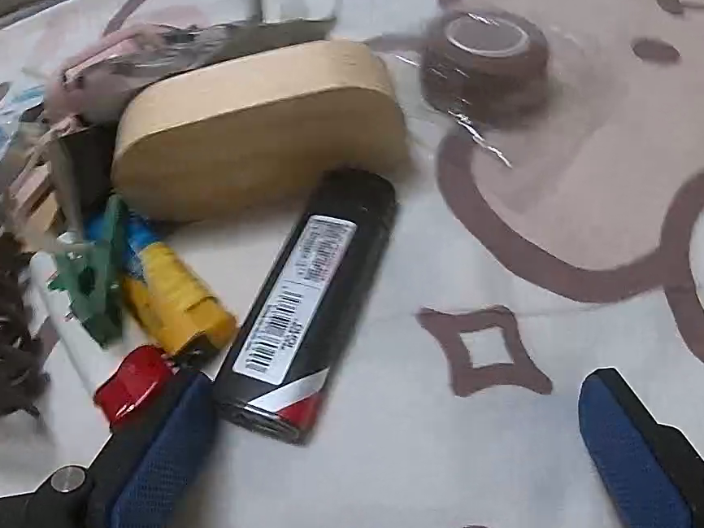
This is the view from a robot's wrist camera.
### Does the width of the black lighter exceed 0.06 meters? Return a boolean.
False

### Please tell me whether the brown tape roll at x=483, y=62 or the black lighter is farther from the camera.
brown tape roll

